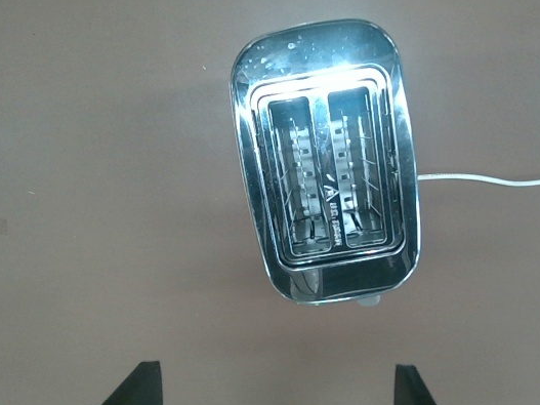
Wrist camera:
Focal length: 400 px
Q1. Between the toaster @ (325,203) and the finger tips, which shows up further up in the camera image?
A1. The toaster @ (325,203).

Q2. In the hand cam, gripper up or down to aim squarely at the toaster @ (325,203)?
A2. Up.

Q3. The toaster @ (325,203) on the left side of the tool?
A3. No.

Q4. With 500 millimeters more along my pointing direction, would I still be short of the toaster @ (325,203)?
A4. No.

